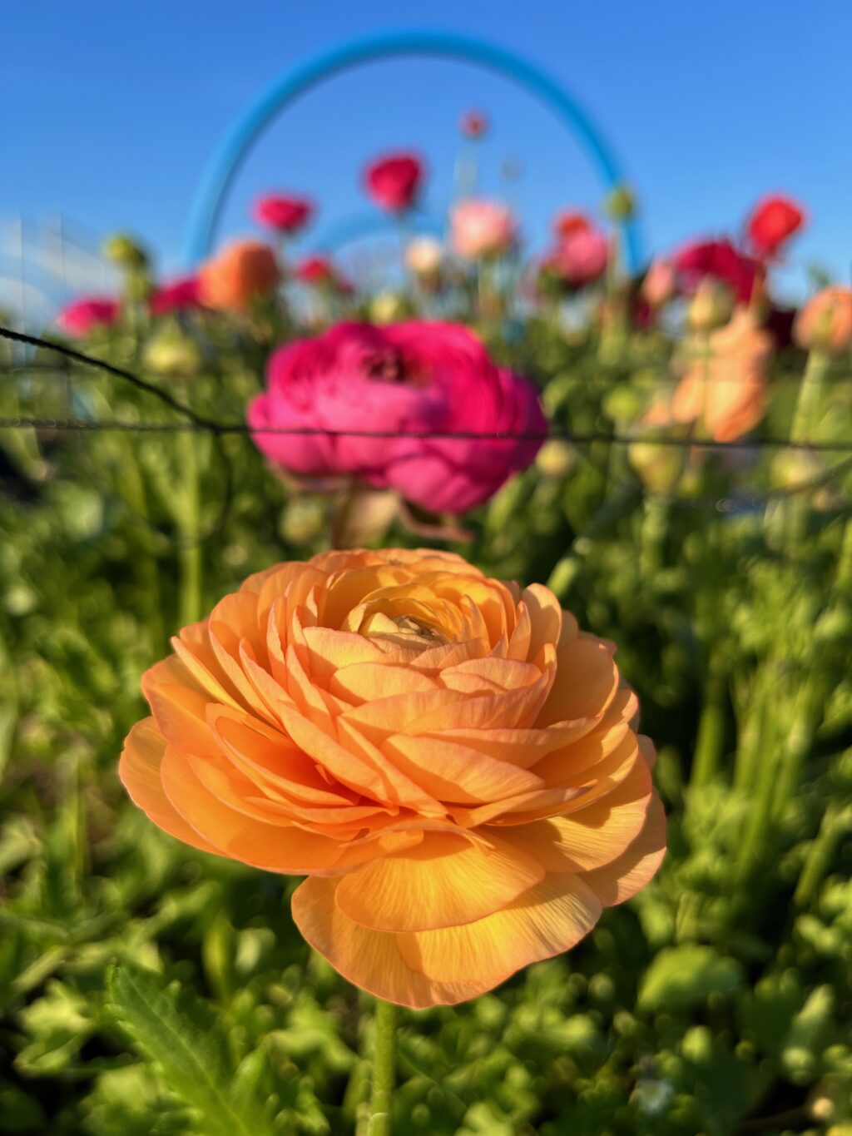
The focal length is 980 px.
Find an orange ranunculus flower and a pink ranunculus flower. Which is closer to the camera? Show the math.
Orange ranunculus flower: at (406, 767), depth ≈ 17.1 cm
Pink ranunculus flower: at (400, 404), depth ≈ 27.7 cm
Comparison: 17.1 < 27.7
Closer: orange ranunculus flower
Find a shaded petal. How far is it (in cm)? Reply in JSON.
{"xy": [436, 885], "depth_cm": 17.3}
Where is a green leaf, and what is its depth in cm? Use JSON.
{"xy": [687, 977], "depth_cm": 32.5}
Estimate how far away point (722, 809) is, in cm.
36.9
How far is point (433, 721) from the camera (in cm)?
16.9
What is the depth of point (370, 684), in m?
0.173
